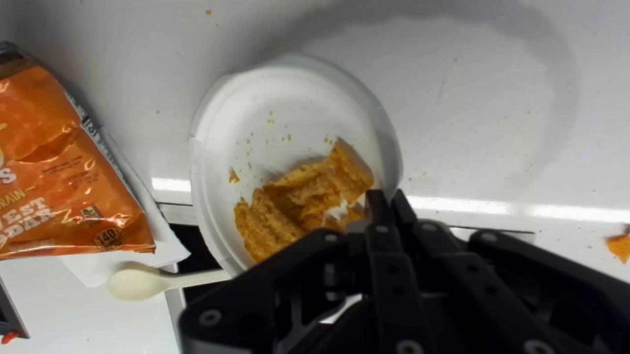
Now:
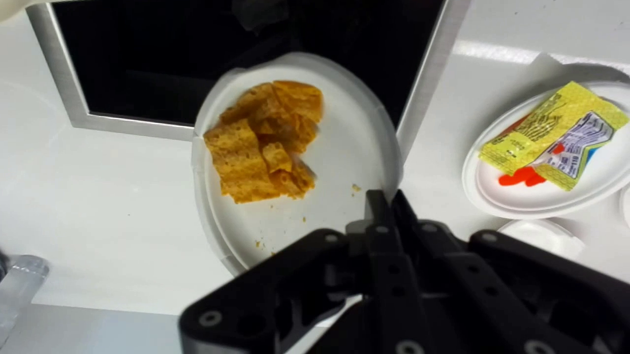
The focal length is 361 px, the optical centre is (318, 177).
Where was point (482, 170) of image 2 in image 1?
out of view
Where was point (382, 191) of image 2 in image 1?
on the gripper
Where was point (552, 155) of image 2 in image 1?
out of view
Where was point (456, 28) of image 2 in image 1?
hidden
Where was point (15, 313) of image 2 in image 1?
out of view
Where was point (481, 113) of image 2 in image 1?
out of view
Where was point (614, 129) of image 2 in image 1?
out of view
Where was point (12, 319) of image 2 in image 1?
out of view
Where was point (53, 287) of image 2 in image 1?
out of view
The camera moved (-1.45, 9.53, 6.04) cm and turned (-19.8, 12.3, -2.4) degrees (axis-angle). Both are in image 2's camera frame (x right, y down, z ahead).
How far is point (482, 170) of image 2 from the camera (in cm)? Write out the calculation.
In image 1: out of view, so can't triangulate
Depth ≈ 32.2 cm
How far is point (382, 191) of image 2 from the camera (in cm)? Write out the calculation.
In image 1: it moves with the camera, so can't triangulate
Depth ≈ 16.7 cm
